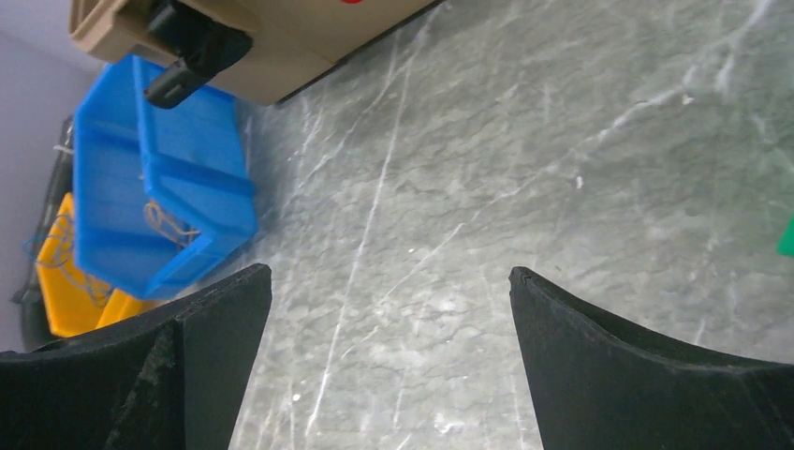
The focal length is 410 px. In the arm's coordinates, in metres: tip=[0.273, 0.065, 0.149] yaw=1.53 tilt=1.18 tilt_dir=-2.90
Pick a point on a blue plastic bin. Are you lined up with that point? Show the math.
Blue plastic bin: at (161, 155)
Going straight down, the gripper lands at: (519, 292)
Offset right in the picture ≈ -0.269 m
Offset up in the picture ≈ 0.119 m
Picture right, in the arm's axes = (cos(yaw), sin(yaw)) = (cos(1.53), sin(1.53)) = (0.041, 0.999)
Picture up, in the arm's axes = (-sin(yaw), cos(yaw)) = (-0.999, 0.041)
Move = offset right · picture right + offset up · picture up = -0.269 · (0.041, 0.999) + 0.119 · (-0.999, 0.041) = (-0.130, -0.264) m
Goal = tip + move = (0.273, 0.065) + (-0.130, -0.264) = (0.143, -0.199) m
Distance to move = √((-0.130)² + (-0.264)²) = 0.294 m
Lined up (within 0.02 m)? 0.294 ≥ 0.02, so no
